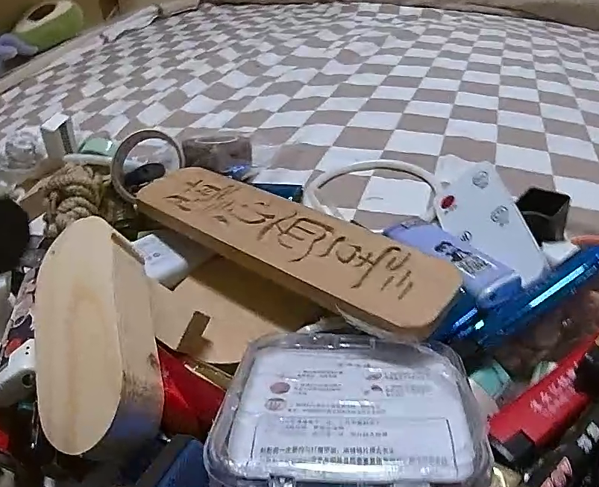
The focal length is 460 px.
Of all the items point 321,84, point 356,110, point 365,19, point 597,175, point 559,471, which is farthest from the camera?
point 365,19

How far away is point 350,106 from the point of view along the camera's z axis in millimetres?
400

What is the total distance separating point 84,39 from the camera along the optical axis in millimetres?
781

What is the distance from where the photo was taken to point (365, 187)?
278mm

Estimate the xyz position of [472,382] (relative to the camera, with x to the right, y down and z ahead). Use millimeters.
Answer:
(58, 47, 143)

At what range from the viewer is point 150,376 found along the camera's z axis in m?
0.14

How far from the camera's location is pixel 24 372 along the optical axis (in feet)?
0.46

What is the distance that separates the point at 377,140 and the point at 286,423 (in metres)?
0.26

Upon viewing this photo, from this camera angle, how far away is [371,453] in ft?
0.33

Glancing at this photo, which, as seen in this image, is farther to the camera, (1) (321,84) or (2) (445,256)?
(1) (321,84)

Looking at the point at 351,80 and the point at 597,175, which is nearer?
the point at 597,175

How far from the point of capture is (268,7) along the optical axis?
905 mm

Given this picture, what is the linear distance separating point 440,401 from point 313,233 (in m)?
0.10

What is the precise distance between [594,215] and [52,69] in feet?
2.75

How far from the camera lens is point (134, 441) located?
0.419 feet

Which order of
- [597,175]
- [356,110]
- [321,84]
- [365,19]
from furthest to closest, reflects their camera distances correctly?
[365,19] > [321,84] > [356,110] > [597,175]

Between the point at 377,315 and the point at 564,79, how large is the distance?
0.44m

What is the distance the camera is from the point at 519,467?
0.11 meters

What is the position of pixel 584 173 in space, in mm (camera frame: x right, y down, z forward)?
(188, -54, 268)

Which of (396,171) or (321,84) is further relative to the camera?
(321,84)

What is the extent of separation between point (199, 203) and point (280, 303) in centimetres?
6.9

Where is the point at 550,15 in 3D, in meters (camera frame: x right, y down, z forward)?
(0.448, -0.464, 0.719)

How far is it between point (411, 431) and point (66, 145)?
1.043ft
